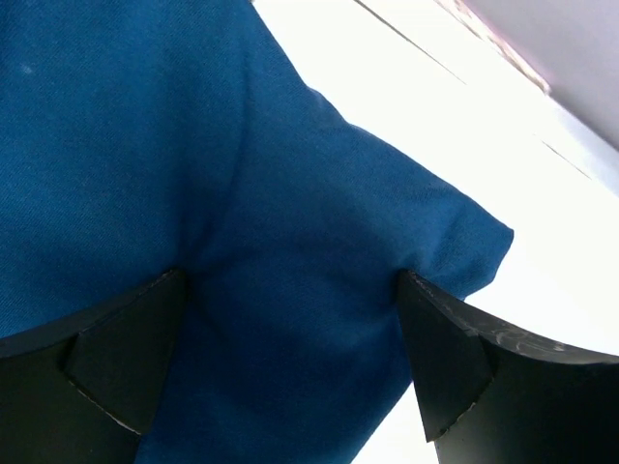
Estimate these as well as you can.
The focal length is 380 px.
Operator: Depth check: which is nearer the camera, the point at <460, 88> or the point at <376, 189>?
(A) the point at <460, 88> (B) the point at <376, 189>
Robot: (B)
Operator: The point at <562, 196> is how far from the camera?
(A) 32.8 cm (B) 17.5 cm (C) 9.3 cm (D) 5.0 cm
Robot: (B)
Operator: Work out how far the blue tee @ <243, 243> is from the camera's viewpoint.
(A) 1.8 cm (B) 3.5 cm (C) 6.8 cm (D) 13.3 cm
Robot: (D)
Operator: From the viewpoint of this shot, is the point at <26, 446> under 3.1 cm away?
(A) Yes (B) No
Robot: (B)
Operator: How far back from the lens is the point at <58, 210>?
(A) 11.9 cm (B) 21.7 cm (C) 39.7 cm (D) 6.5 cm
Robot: (A)
